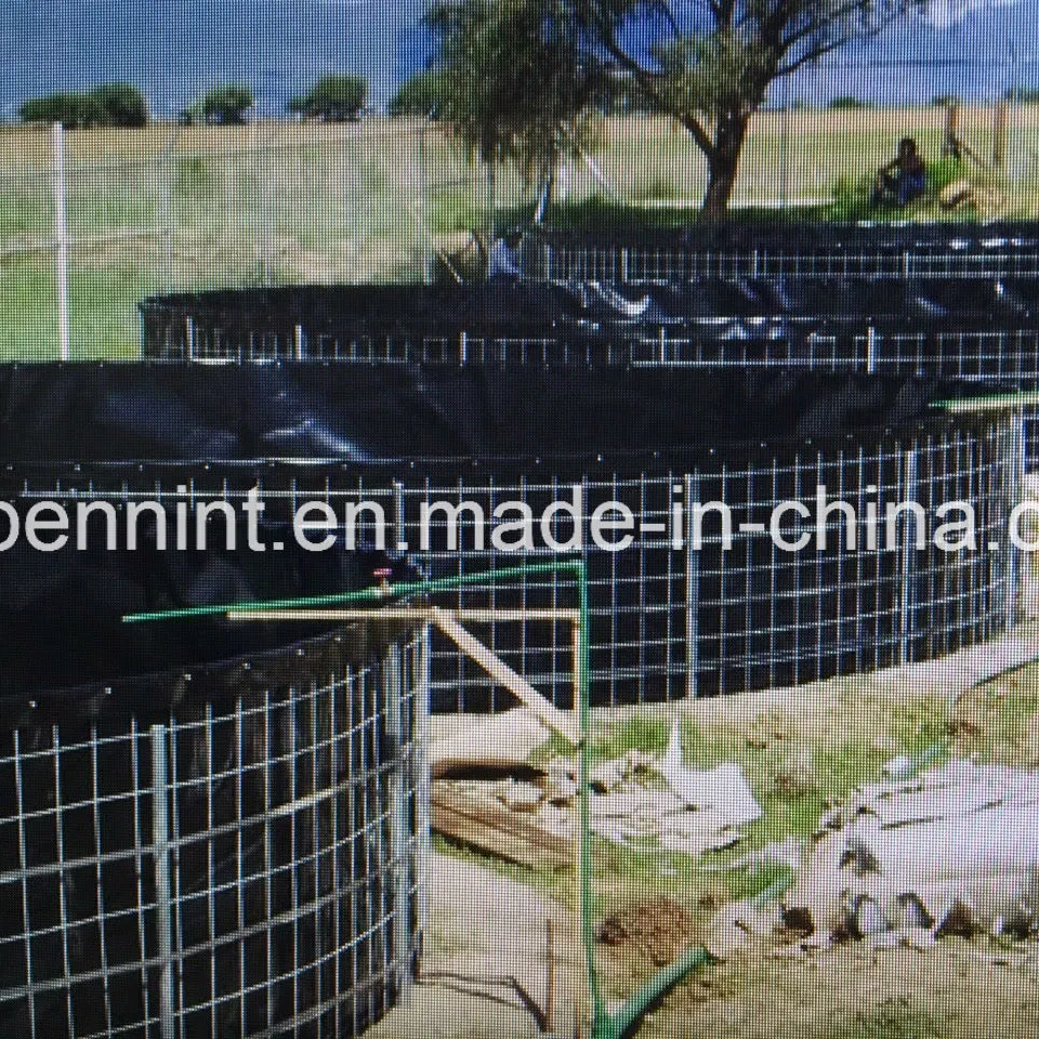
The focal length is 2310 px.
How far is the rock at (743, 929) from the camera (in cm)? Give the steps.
Opposite edges: (707, 937), (780, 909)
Physical size ≈ 22.7 cm
Apparent size = sqrt((780 - 707)^2 + (937 - 909)^2) = 78 px
Depth = focal length * physical size / apparent size = 2310 * 22.7 / 78 = 672.3 cm
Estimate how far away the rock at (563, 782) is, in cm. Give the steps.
Opposite edges: (561, 759), (561, 806)
Physical size ≈ 16.2 cm
Apparent size = 806 - 759 = 47 px
Depth = focal length * physical size / apparent size = 2310 * 16.2 / 47 = 796.2 cm
